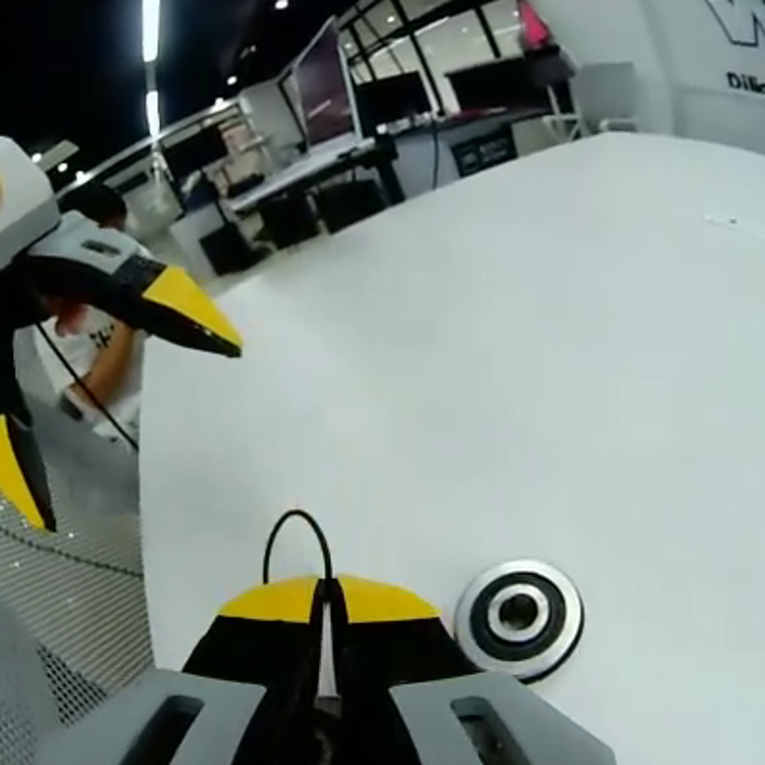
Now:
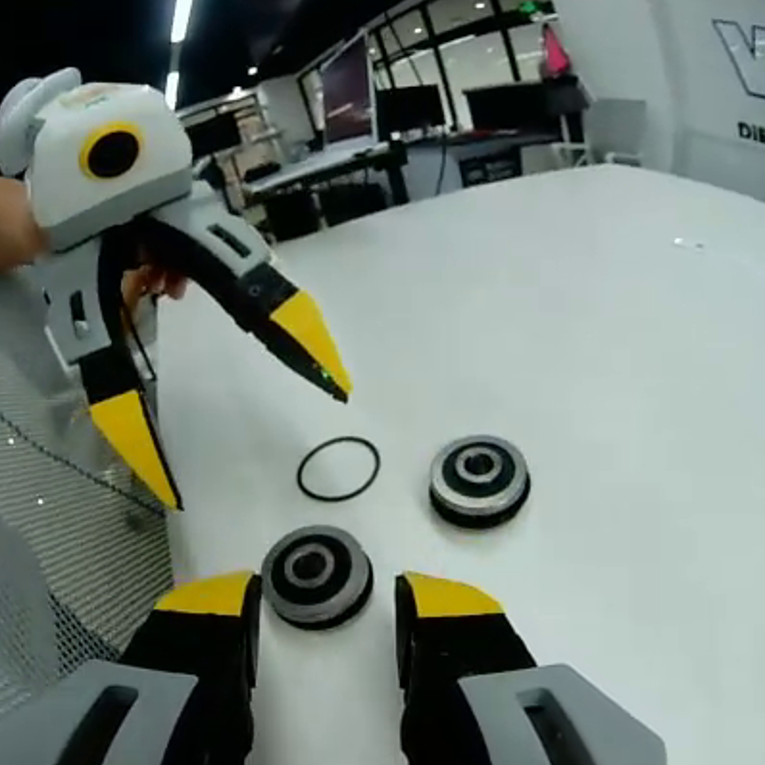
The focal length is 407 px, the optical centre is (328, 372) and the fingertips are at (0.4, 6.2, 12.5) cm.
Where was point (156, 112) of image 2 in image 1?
[6, 156]
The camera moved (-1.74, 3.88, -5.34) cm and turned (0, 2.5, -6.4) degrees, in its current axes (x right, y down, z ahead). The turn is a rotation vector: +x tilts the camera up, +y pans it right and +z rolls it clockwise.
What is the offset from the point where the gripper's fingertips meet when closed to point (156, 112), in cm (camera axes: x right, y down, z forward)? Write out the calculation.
Same point in image 1: (6, 156)
Lens distortion: too large to triangulate
Depth by eye ≈ 13.4 cm
Right of the camera ≈ -7.2 cm
Down from the camera ≈ -10.9 cm
From the fingertips = (right, down, depth) - fingertips = (-7.2, -10.9, 13.4) - (0.4, 6.2, 12.5) = (-7.6, -17.1, 0.9) cm
Would the fingertips close on that exact spot? no
